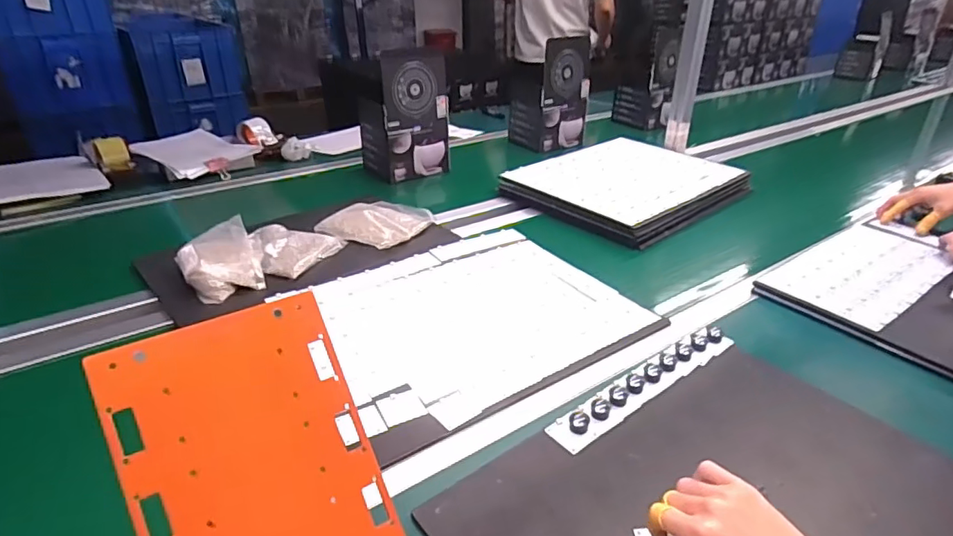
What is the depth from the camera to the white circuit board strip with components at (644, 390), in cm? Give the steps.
Edge pixels: (556, 443), (720, 329)
Actual span parallel to the image plane: about 24.6 cm
Apparent span = sqrt((720 - 556)^2 + (443 - 329)^2) = 200 px
Focal length: about 540 px
Depth = focal length * actual span / apparent span = 540 * 24.6 / 200 = 66.4 cm
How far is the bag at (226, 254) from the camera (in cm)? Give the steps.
Edge pixels: (184, 279), (256, 241)
Actual span parallel to the image plane: about 13.1 cm
Apparent span = sqrt((256 - 184)^2 + (279 - 241)^2) = 81 px
Depth = focal length * actual span / apparent span = 540 * 13.1 / 81 = 87.3 cm
